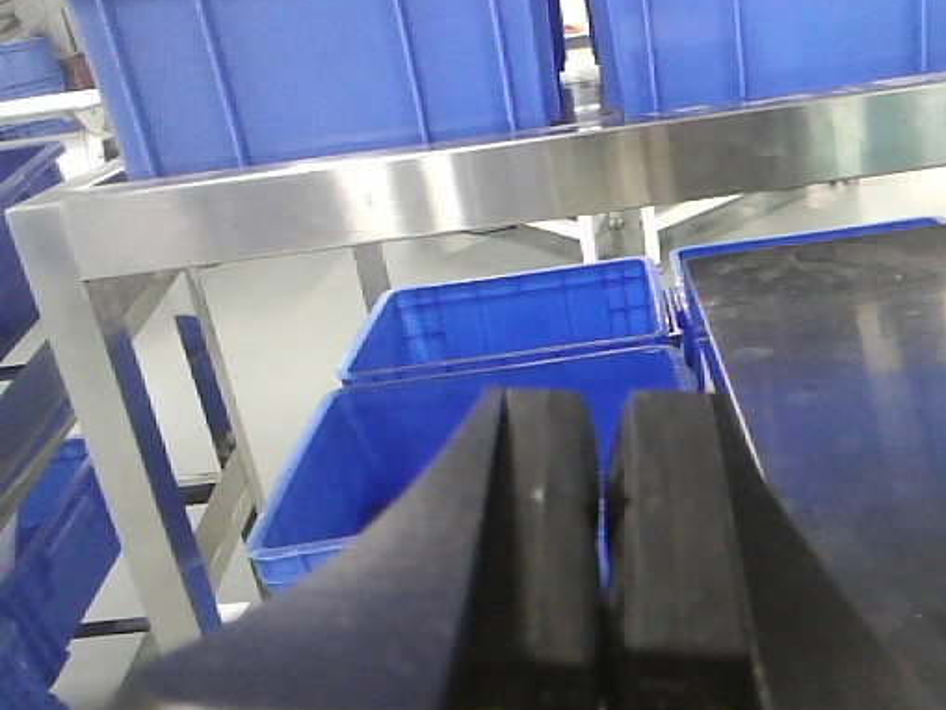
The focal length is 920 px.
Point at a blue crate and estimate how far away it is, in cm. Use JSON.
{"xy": [398, 30], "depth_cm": 64.8}
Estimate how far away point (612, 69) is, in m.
0.685
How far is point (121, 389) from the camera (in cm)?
68.5
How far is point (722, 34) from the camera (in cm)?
66.7
